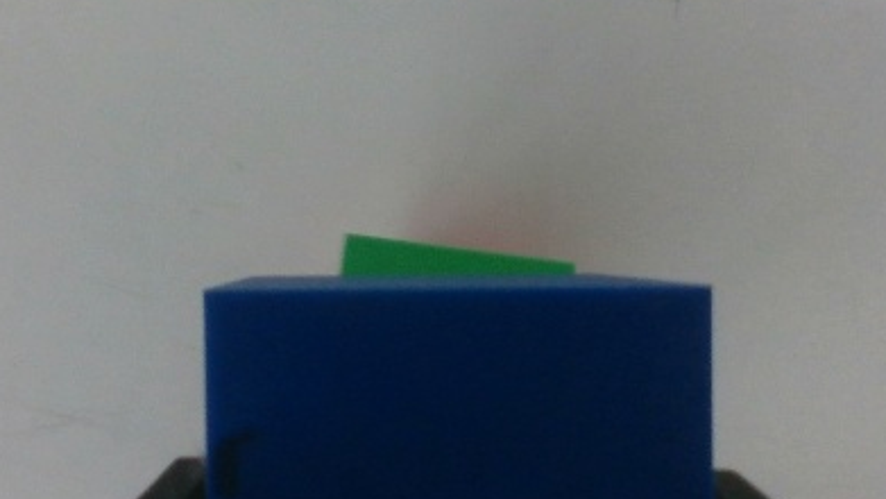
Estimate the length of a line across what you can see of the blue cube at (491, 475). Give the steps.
Actual size ≈ 5.1 cm
Opposite edges: (209, 475), (712, 475)
Size in pixels = 712 − 209 = 503 px
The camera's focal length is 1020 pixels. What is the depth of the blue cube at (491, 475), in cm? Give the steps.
Depth = focal length × actual size ÷ size in pixels = 1020 × 5.1 ÷ 503 = 10.3 cm
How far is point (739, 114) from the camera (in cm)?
31.3
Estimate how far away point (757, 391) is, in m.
0.303
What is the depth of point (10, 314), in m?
0.312
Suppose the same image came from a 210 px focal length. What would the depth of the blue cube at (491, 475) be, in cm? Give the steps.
Depth = focal length × actual size ÷ size in pixels = 210 × 5.1 ÷ 503 = 2.1 cm
